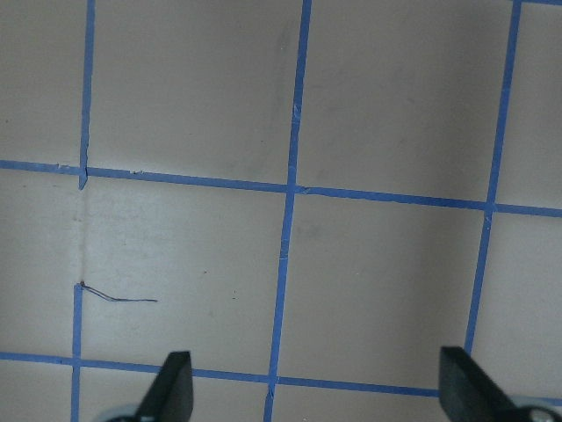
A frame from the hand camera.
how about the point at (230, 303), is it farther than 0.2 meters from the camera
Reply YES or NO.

YES.

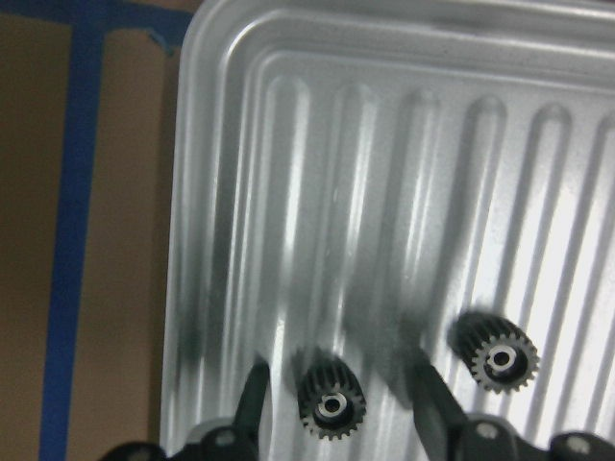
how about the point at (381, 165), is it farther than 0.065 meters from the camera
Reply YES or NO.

YES.

